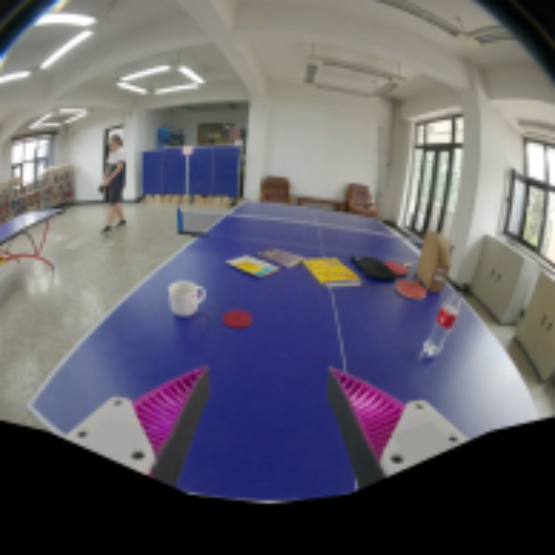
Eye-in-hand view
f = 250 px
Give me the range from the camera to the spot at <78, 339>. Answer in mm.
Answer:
~1499 millimetres
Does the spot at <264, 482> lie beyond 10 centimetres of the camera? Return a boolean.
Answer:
true
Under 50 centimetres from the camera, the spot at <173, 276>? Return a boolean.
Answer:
false
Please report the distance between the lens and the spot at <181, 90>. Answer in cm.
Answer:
~525.6 centimetres
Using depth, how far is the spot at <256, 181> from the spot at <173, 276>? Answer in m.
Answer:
~5.673 metres
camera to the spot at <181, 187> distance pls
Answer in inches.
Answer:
~251.9 inches
